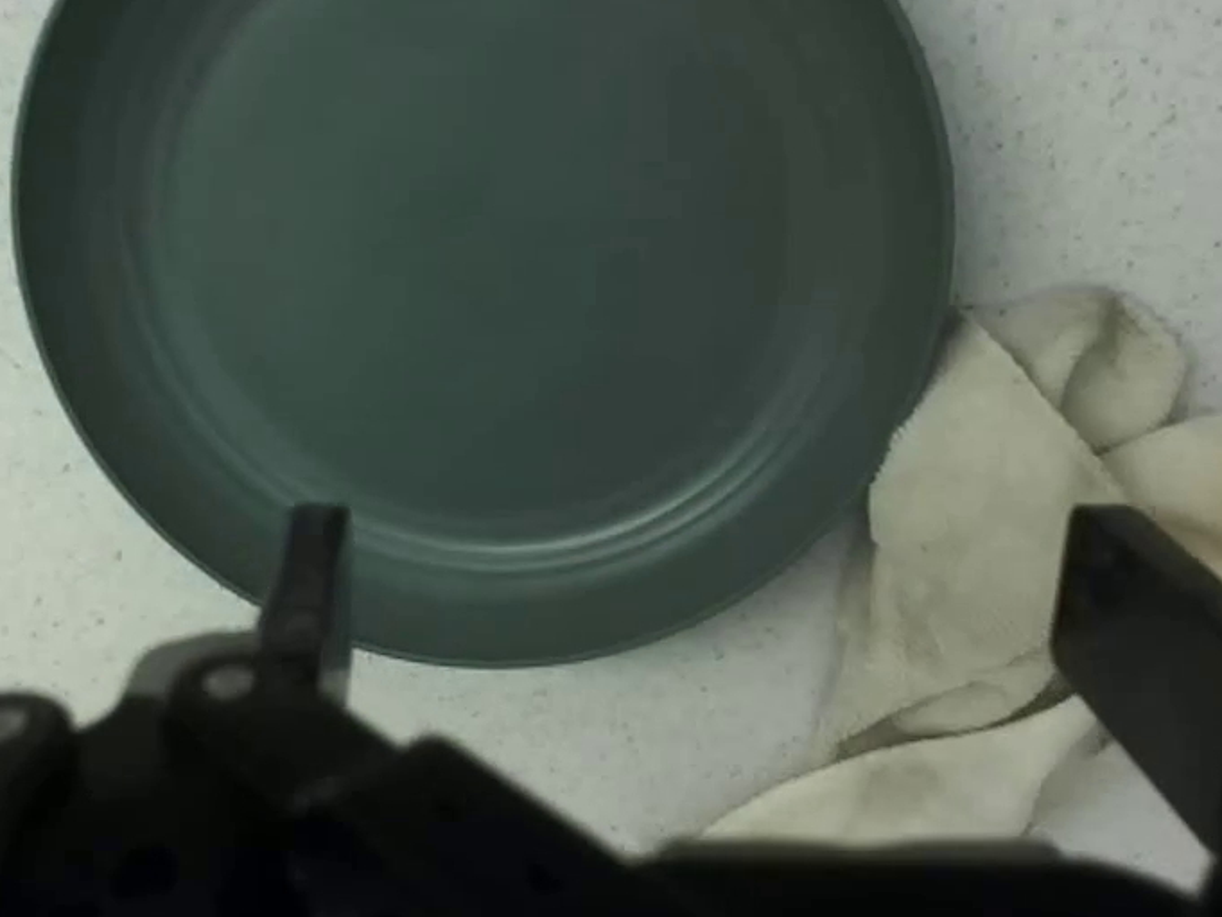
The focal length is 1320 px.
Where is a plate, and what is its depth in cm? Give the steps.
Position in the image: (488, 212)
Edges: (15, 207), (951, 207)
Size in the image = 951 - 15 = 936 px
Physical size ~ 25.3 cm
Distance from the camera = focal length * physical size / size in the image = 1320 * 25.3 / 936 = 35.7 cm
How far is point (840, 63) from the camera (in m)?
0.35
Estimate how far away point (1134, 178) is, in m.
0.35
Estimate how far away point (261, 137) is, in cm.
37.6
